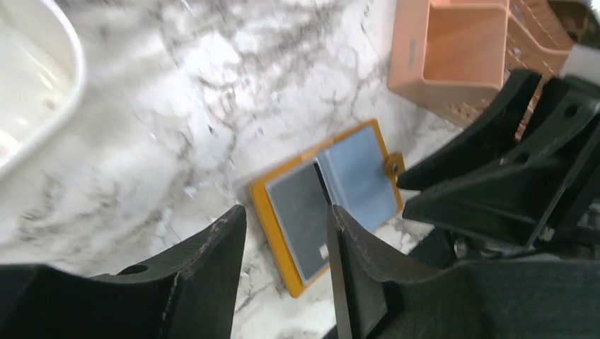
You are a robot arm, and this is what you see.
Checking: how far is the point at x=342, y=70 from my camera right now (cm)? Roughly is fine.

29

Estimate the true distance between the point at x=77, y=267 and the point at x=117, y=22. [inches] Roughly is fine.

6

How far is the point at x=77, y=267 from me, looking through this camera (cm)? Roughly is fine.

18

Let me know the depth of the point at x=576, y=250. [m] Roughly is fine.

0.20

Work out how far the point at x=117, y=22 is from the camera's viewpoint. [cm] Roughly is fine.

19

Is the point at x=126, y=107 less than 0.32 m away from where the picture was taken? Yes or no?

Yes.

